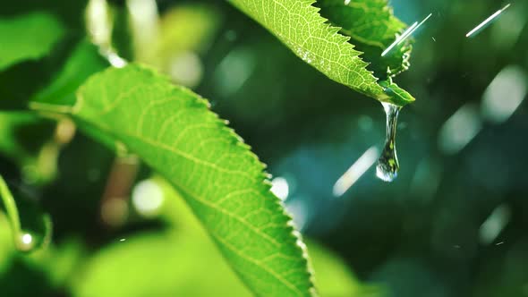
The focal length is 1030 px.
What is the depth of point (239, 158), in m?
0.16
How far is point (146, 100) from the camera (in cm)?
16.0
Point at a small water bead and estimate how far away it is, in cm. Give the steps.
Location: (389, 148)
Endpoints: (387, 181), (392, 104)
Apparent size = sqrt((392 - 387)**2 + (181 - 104)**2) = 77 px
Actual size ~ 1.3 cm
Depth = focal length * actual size / apparent size = 1030 * 1.3 / 77 = 17.4 cm
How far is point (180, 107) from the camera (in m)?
0.16
